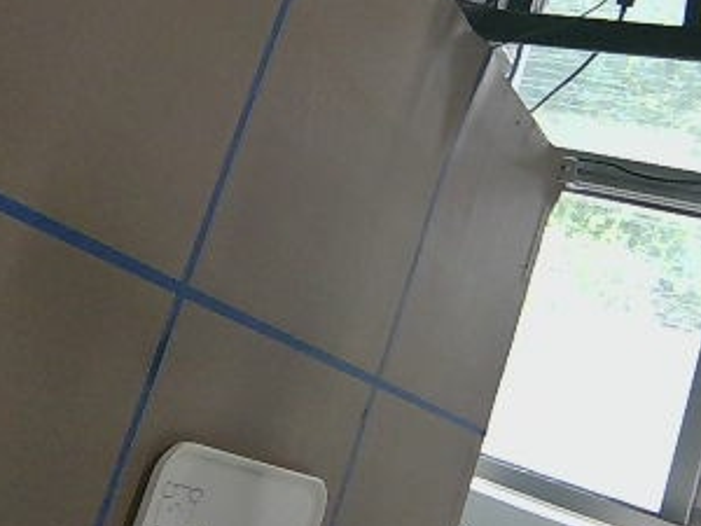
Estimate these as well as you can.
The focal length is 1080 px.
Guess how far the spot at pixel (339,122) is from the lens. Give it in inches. 38.3in
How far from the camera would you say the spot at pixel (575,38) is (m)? 1.349m
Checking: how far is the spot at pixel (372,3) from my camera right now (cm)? 97.7cm
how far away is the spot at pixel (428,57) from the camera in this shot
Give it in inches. 43.1in
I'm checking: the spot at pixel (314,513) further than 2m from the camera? Nope
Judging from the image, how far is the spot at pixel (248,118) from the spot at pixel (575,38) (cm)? 63.6cm
